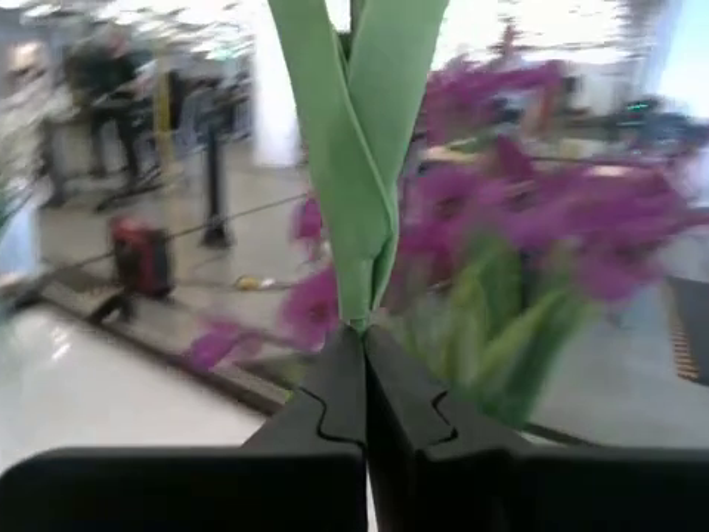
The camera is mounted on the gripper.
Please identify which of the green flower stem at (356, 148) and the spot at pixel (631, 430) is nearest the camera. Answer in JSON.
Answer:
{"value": "green flower stem at (356, 148)"}
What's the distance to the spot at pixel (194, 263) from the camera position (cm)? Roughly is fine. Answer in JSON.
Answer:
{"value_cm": 313}
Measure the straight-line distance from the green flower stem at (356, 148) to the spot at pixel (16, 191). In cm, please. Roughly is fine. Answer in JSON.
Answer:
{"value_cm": 57}
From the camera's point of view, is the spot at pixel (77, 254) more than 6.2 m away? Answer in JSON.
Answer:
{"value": false}
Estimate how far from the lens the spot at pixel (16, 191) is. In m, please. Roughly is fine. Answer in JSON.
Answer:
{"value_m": 0.52}
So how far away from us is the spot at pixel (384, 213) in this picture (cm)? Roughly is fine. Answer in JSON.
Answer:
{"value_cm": 11}
